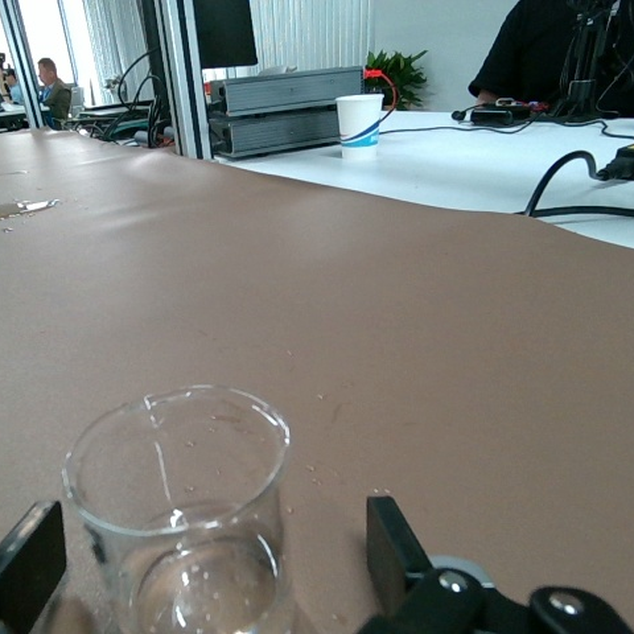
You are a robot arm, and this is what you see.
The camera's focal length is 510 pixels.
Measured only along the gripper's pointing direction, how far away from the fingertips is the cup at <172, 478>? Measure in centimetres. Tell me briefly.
About 2 cm.
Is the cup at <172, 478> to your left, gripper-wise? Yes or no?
yes
